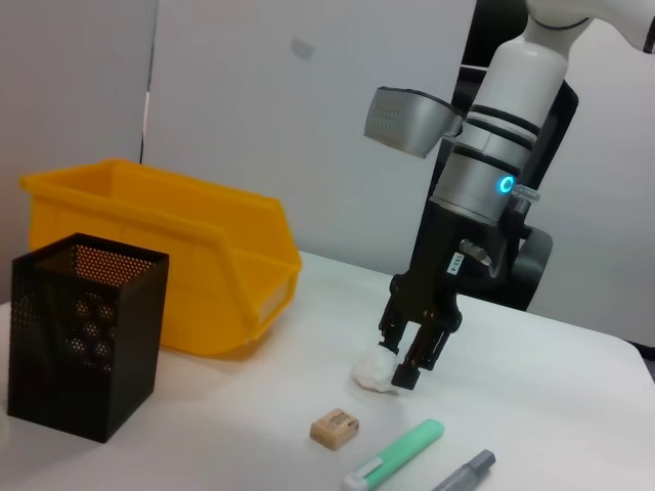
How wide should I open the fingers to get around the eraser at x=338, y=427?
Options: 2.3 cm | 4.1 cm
2.3 cm

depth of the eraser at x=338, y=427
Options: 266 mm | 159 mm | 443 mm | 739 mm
443 mm

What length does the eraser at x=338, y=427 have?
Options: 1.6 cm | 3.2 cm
3.2 cm

